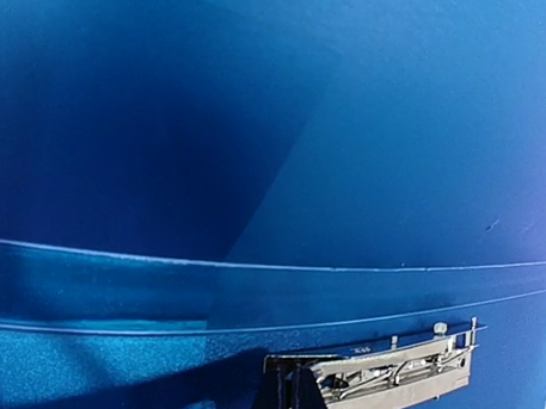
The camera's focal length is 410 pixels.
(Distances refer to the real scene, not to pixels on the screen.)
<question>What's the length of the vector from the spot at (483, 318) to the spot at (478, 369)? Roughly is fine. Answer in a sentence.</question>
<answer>The real-world distance between the spot at (483, 318) and the spot at (478, 369) is approximately 1 in.</answer>
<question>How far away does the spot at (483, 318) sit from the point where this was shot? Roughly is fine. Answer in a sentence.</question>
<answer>Judging by eye, the spot at (483, 318) is 6 in from the camera.</answer>
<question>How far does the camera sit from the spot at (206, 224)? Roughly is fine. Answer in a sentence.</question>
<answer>The spot at (206, 224) has a depth from the camera of 3 in.</answer>
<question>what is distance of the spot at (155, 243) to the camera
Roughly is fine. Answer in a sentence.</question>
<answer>Measured from the camera, the spot at (155, 243) is 3 in away.</answer>
